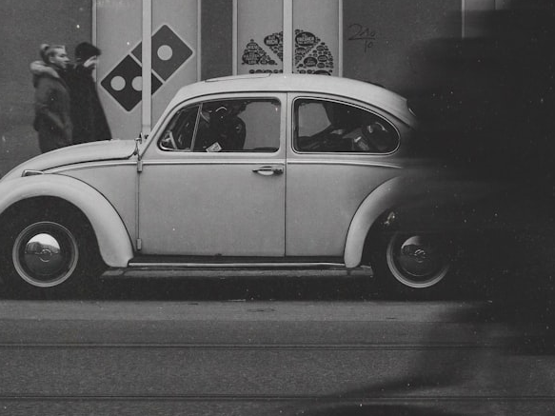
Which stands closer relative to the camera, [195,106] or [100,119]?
[195,106]

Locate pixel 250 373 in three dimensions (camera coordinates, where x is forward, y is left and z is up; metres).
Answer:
(6.38, 0.13, -0.81)

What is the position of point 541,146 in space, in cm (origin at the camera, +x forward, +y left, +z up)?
(299, -60, 14)

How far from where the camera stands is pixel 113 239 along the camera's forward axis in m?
9.45

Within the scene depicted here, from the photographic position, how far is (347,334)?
7.75 m

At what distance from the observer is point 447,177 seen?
308 cm

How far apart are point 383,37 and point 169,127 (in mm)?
6574

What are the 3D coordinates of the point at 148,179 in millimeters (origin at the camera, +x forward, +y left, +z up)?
(9555, 945, 208)

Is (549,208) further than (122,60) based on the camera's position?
No

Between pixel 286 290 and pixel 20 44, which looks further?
pixel 20 44

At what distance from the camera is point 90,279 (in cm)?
961

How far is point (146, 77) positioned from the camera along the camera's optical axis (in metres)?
15.9

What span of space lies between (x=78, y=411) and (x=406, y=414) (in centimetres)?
227

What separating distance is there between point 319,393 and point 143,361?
4.24 ft

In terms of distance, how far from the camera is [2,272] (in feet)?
31.4

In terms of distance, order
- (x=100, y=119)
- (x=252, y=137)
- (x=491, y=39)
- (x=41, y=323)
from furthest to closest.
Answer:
(x=100, y=119) > (x=252, y=137) > (x=41, y=323) > (x=491, y=39)

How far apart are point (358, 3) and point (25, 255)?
7341mm

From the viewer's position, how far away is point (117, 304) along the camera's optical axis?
936 cm

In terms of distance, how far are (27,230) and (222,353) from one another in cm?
303

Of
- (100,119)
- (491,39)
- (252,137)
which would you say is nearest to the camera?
(491,39)

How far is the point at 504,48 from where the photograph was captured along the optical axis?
2956 mm

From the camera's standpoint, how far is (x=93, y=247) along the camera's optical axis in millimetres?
9569

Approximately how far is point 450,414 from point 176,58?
12.8 m
